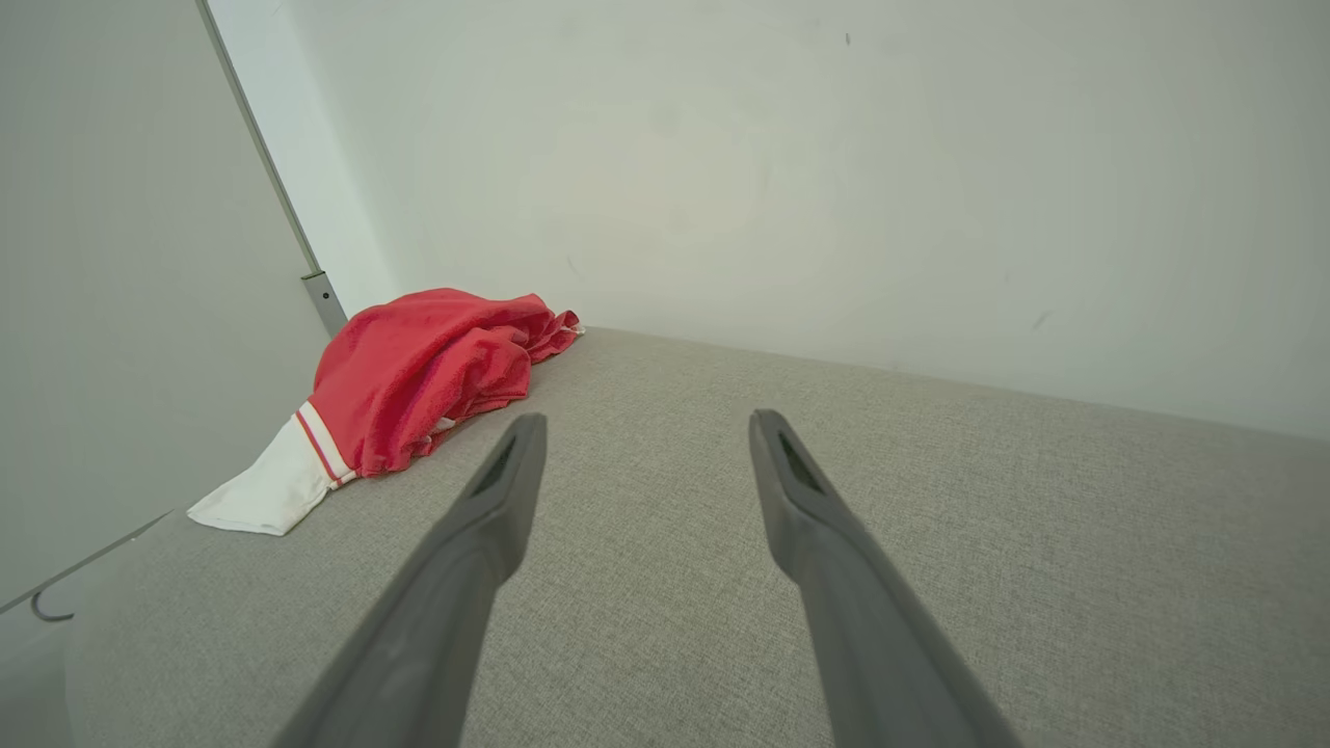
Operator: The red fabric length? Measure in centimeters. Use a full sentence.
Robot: The object referred to as the red fabric is roughly 21.0 centimeters long.
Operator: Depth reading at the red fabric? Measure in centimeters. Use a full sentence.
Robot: Looking through the camera, the red fabric is about 39.5 centimeters away.
